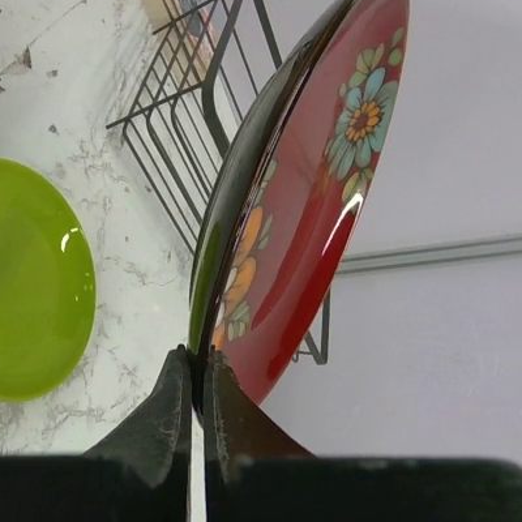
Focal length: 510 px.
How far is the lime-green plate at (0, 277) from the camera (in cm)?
31.2
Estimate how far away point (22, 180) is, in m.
0.334
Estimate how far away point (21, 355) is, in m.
0.324
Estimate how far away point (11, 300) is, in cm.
32.5
